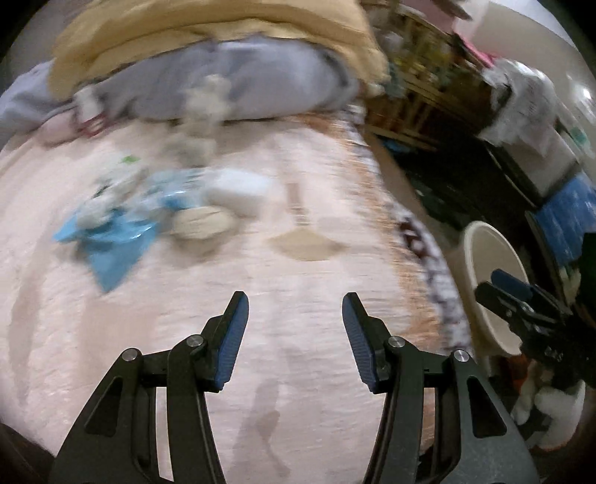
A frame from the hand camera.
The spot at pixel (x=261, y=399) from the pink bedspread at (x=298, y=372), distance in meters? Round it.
Around 0.04m.
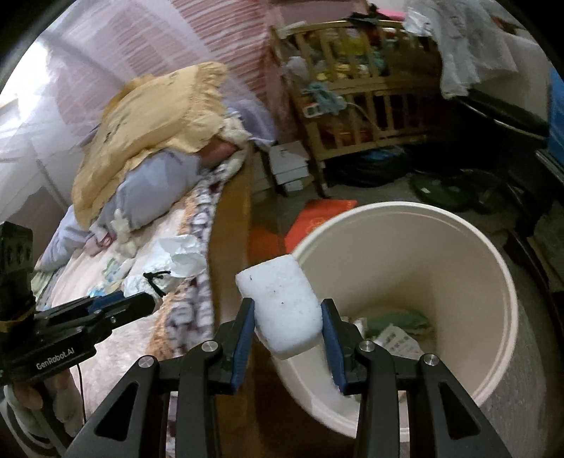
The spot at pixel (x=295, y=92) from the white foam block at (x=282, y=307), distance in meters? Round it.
Around 0.90m.
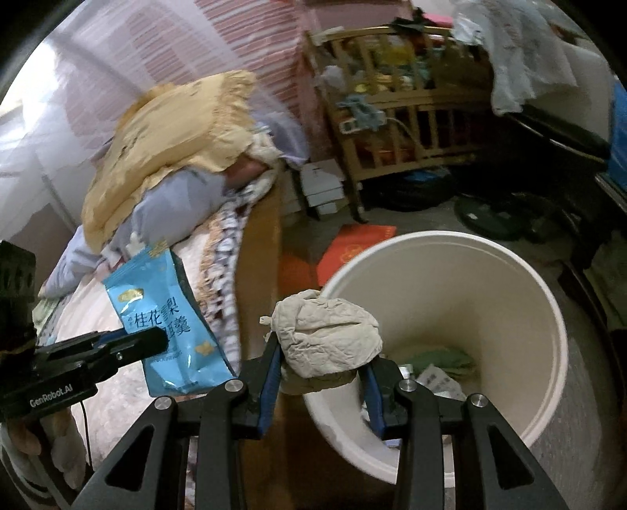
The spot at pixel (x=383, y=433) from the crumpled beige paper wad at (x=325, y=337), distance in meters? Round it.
Around 0.05m.
